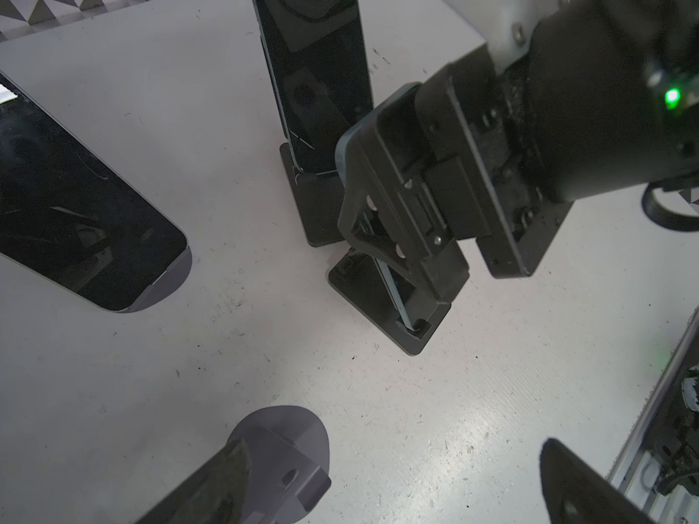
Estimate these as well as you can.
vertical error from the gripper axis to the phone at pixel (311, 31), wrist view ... up: 6 inches
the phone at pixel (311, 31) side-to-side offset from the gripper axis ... left: 2 inches
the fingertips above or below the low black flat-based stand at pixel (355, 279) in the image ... below
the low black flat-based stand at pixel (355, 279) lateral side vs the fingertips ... left
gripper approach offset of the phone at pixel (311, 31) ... 8 inches
